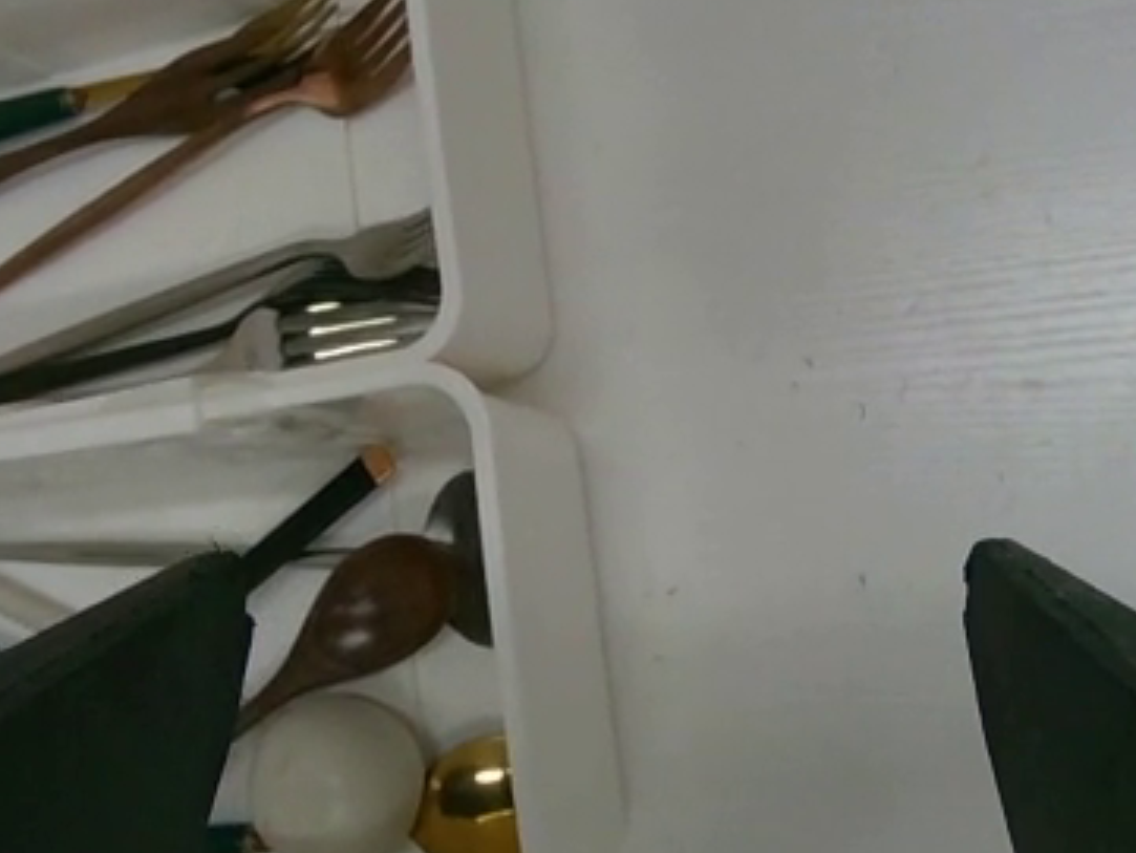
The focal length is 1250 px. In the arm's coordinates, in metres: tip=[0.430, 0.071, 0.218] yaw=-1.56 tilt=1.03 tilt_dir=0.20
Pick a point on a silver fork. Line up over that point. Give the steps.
Silver fork: pixel (379, 253)
Spot straight below the gripper: (839, 573)
Gap right in the image ≈ -0.126 m
Gap up in the image ≈ 0.091 m
Image right, in the arm's axes = (cos(yaw), sin(yaw)) = (cos(-1.56), sin(-1.56)) = (0.011, -1.000)
Image up, in the arm's axes = (-sin(yaw), cos(yaw)) = (1.000, 0.011)
Move = gap right × image right + gap up × image up = -0.126 × (0.011, -1.000) + 0.091 × (1.000, 0.011) = (0.090, 0.127) m
New position = tip + move = (0.430, 0.071) + (0.090, 0.127) = (0.520, 0.198) m
Distance to move = √(0.090² + 0.127²) = 0.156 m
Lined up to begin with (within 0.02 m)? 0.156 ≥ 0.02, so no
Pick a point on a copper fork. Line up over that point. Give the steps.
Copper fork: pixel (184, 96)
Spot straight below the gripper: (839, 573)
Gap right in the image ≈ -0.193 m
Gap up in the image ≈ 0.146 m
Image right, in the arm's axes = (cos(yaw), sin(yaw)) = (cos(-1.56), sin(-1.56)) = (0.011, -1.000)
Image up, in the arm's axes = (-sin(yaw), cos(yaw)) = (1.000, 0.011)
Move = gap right × image right + gap up × image up = -0.193 × (0.011, -1.000) + 0.146 × (1.000, 0.011) = (0.144, 0.195) m
New position = tip + move = (0.430, 0.071) + (0.144, 0.195) = (0.574, 0.266) m
Distance to move = √(0.144² + 0.195²) = 0.242 m
Lined up to begin with (within 0.02 m)? 0.242 ≥ 0.02, so no
